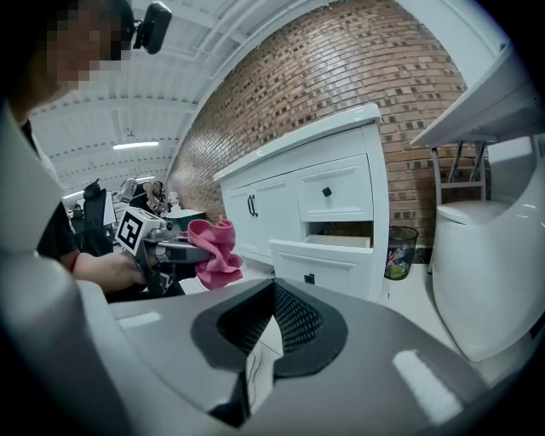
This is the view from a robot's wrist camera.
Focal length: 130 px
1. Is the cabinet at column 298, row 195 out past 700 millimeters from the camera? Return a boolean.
false
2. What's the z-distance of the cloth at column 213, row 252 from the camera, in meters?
0.18 meters
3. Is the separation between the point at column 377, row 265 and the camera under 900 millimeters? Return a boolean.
true
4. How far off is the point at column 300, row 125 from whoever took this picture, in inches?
34 inches
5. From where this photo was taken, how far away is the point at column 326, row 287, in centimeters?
32 centimeters
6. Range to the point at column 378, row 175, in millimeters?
329 millimeters
